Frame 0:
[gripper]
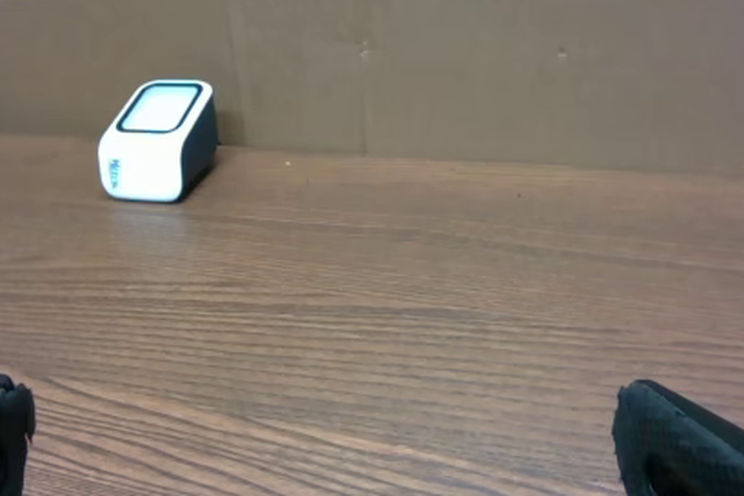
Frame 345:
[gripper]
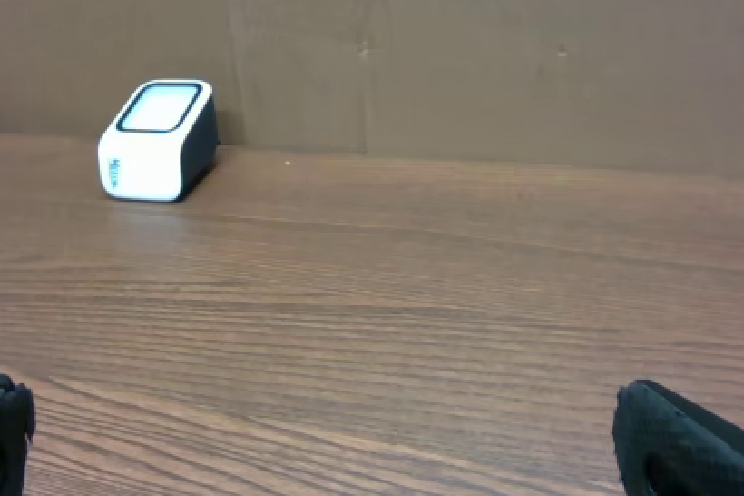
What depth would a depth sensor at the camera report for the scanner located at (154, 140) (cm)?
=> 55.7 cm
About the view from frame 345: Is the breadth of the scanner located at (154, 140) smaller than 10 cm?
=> no
